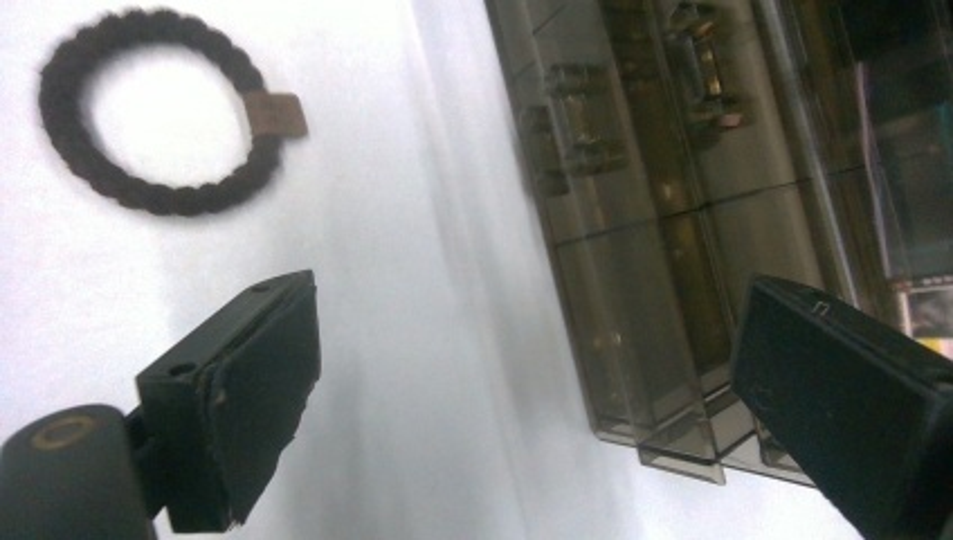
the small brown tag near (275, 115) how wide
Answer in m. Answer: About 0.016 metres.
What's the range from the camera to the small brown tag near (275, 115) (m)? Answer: That's 0.154 metres.
